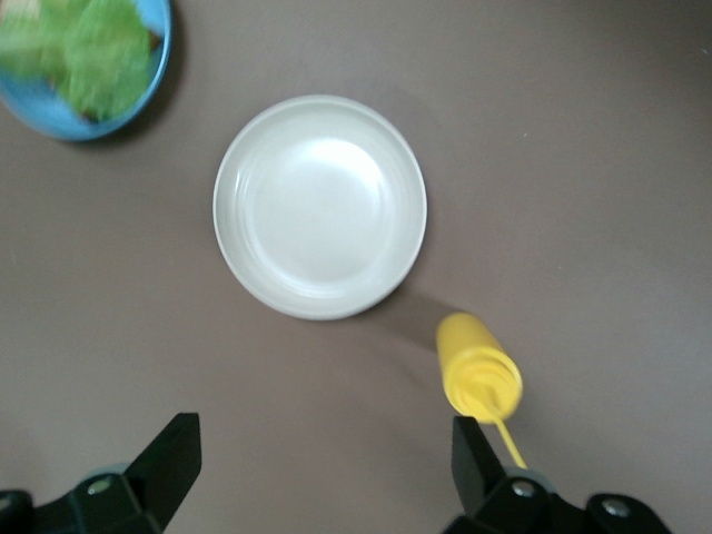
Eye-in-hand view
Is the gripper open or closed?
Open
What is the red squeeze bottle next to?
The squeeze bottle is yellow, not red, and it is next to the right gripper finger.
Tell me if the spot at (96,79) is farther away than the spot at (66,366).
No
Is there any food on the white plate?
No, it's empty.
